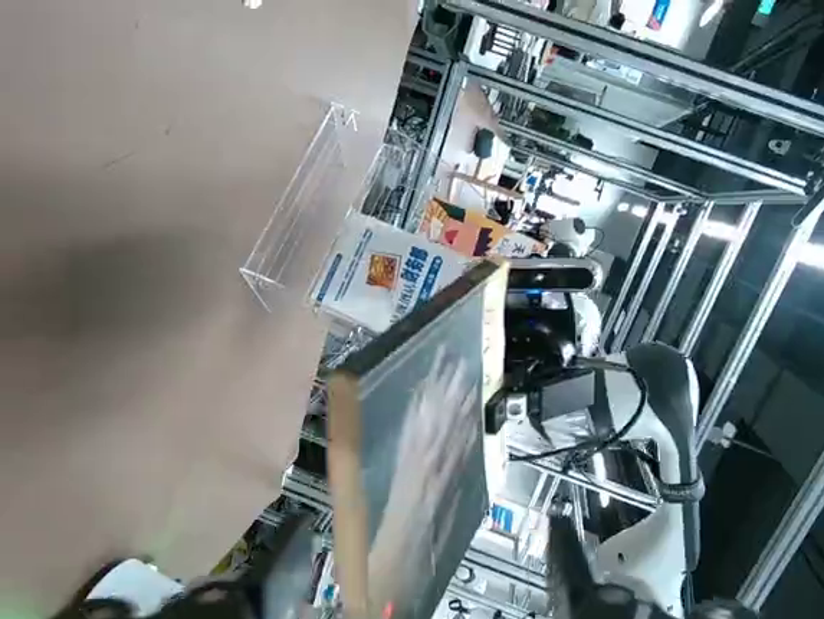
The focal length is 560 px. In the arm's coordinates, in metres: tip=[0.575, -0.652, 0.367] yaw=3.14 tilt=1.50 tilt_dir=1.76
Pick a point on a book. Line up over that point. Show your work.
Book: at (410, 452)
Going straight down, the gripper lands: left of the picture
Error right in the picture ≈ 0.006 m
Error up in the picture ≈ -0.093 m
Picture right, in the arm's axes = (cos(yaw), sin(yaw)) = (cos(3.14), sin(3.14)) = (-1.000, 0.002)
Picture up, in the arm's axes = (-sin(yaw), cos(yaw)) = (-0.002, -1.000)
Move = error right * picture right + error up * picture up = 0.006 * (-1.000, 0.002) + (-0.093) * (-0.002, -1.000) = (-0.006, 0.093) m
Target = tip + move = (0.575, -0.652) + (-0.006, 0.093) = (0.569, -0.559) m
Length of the move = sqrt((-0.006)^2 + 0.093^2) = 0.093 m
Lined up before the move (within 0.02 m)? 0.093 >= 0.02, so no
